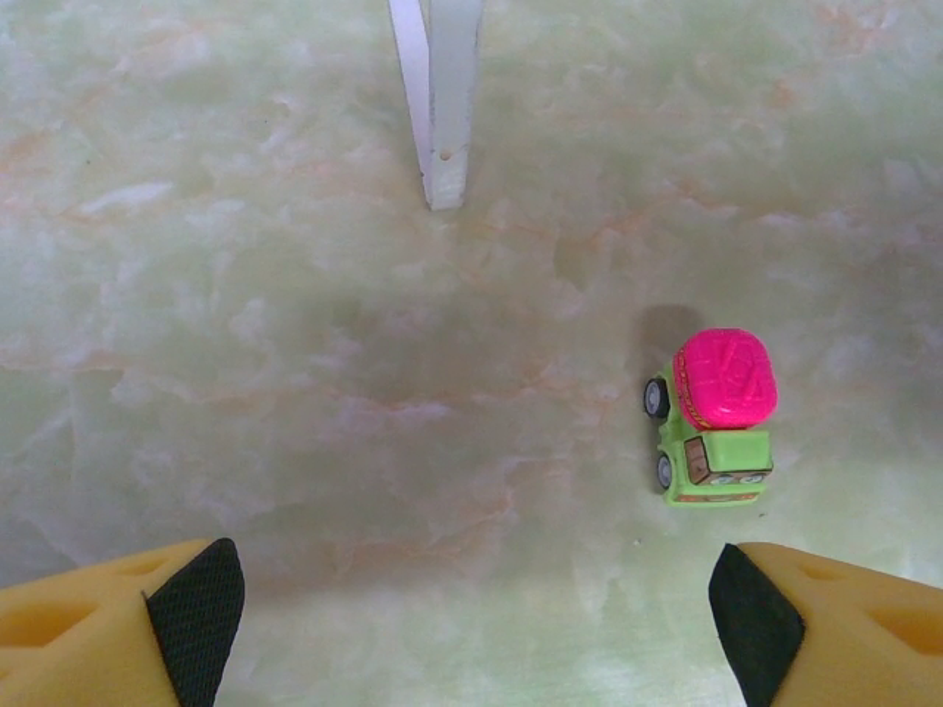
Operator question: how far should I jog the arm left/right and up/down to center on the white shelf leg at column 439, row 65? 1.0cm left, then 6.5cm up.
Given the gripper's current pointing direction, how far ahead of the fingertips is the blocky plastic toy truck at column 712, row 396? Roughly 6.8cm.
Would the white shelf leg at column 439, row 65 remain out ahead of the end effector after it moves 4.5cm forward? Yes.
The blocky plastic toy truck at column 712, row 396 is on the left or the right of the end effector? Right.
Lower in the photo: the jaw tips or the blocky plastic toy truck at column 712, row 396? The jaw tips.
